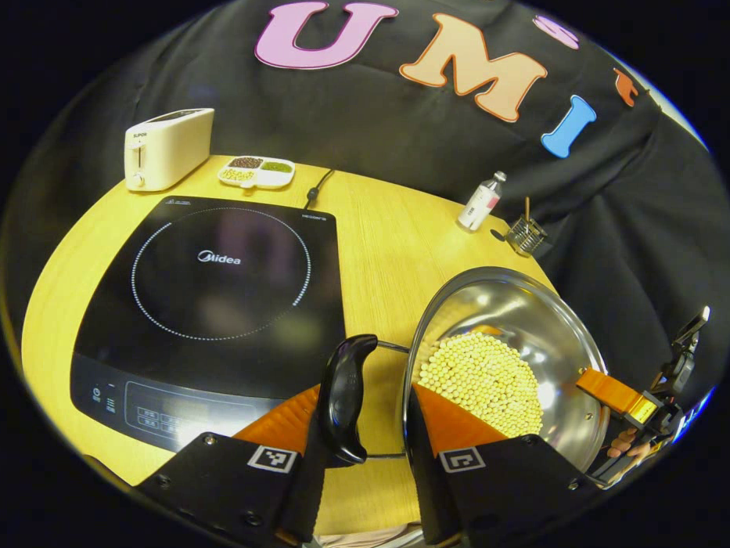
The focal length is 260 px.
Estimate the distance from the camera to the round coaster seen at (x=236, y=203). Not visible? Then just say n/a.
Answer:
n/a
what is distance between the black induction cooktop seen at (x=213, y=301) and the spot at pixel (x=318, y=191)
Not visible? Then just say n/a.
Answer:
roughly 33.3 centimeters
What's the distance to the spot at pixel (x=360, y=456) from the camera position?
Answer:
Roughly 8.0 centimeters from the viewpoint.
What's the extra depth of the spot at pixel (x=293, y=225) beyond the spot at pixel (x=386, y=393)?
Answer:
Approximately 9.9 centimeters.
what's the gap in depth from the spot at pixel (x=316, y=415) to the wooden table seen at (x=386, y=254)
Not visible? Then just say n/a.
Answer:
31.4 centimeters, approximately.
